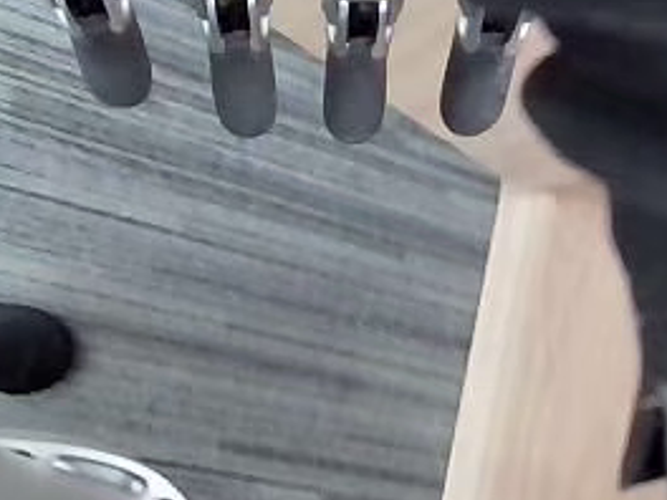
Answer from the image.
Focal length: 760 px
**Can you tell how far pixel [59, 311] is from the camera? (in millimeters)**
roughly 582 millimeters

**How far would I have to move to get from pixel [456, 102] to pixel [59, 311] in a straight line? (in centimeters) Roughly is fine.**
roughly 49 centimeters

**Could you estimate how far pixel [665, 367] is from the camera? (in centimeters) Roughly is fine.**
roughly 6 centimeters

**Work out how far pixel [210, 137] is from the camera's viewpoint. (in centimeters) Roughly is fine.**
roughly 64 centimeters

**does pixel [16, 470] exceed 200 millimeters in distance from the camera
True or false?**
false

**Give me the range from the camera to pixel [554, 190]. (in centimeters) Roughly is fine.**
roughly 68 centimeters

